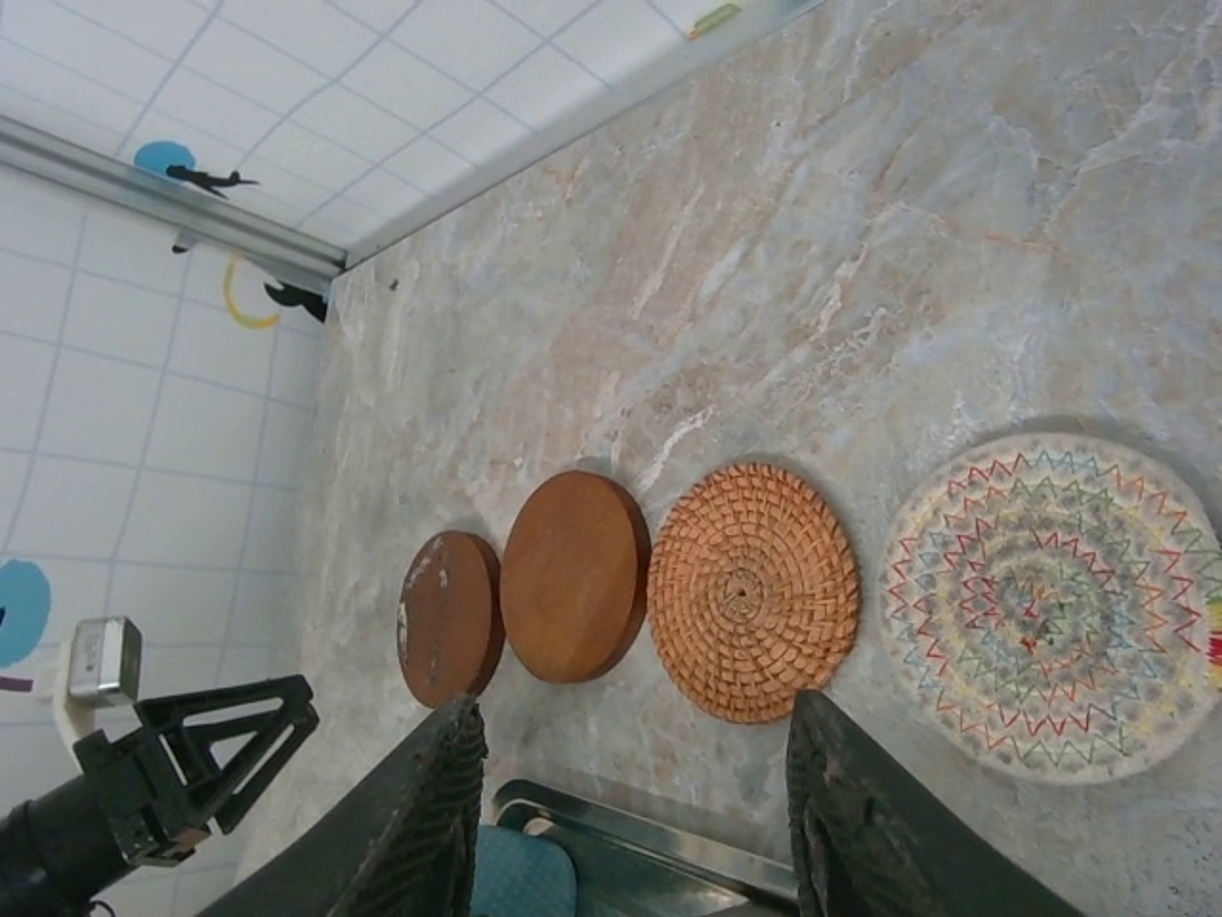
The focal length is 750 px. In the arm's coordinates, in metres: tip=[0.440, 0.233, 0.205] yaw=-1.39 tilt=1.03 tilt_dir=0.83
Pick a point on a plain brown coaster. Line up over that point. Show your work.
Plain brown coaster: at (575, 572)
Spot straight below the gripper: (1084, 706)
Offset right in the image ~ -0.221 m
Offset up in the image ~ 0.064 m
Image right, in the arm's axes = (cos(yaw), sin(yaw)) = (cos(-1.39), sin(-1.39)) = (0.180, -0.984)
Image up, in the arm's axes = (-sin(yaw), cos(yaw)) = (0.984, 0.180)
Move = offset right * image right + offset up * image up = -0.221 * (0.180, -0.984) + 0.064 * (0.984, 0.180) = (0.023, 0.229) m
New position = tip + move = (0.440, 0.233) + (0.023, 0.229) = (0.463, 0.462) m
Distance to move = sqrt(0.023**2 + 0.229**2) = 0.230 m
Lined up before the move (within 0.02 m)? 0.230 >= 0.02, so no
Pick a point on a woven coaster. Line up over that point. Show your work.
Woven coaster: at (753, 572)
Spot straight below the gripper: (1084, 706)
Offset right in the image ~ -0.115 m
Offset up in the image ~ 0.053 m
Image right, in the arm's axes = (cos(yaw), sin(yaw)) = (cos(-1.39), sin(-1.39)) = (0.180, -0.984)
Image up, in the arm's axes = (-sin(yaw), cos(yaw)) = (0.984, 0.180)
Move = offset right * image right + offset up * image up = -0.115 * (0.180, -0.984) + 0.053 * (0.984, 0.180) = (0.031, 0.123) m
New position = tip + move = (0.440, 0.233) + (0.031, 0.123) = (0.471, 0.356) m
Distance to move = sqrt(0.031**2 + 0.123**2) = 0.127 m
Lined up before the move (within 0.02 m)? 0.127 >= 0.02, so no
